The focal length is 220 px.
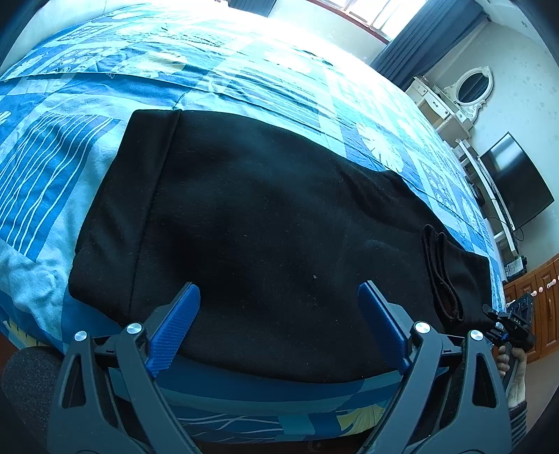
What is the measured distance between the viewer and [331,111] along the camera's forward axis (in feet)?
1.073

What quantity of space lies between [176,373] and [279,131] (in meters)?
0.198

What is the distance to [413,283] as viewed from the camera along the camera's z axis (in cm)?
18.5

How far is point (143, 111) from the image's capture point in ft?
0.420

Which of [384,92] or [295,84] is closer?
[295,84]

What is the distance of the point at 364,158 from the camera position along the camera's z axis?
28.8 cm

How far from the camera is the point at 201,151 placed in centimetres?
13.7

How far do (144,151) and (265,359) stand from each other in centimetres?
15.3

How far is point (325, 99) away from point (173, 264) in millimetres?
388

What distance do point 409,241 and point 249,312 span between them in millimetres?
204

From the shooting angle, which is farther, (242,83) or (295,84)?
(295,84)

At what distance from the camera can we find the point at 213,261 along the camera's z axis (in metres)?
0.114

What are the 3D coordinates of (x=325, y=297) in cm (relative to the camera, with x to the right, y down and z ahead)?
(3.0, 4.7, 13.3)

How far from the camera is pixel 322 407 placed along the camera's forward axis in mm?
115

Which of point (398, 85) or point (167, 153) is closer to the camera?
point (167, 153)

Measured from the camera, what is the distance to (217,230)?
121mm

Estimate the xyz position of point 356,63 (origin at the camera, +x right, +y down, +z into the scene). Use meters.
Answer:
(0.439, -0.918, 0.903)
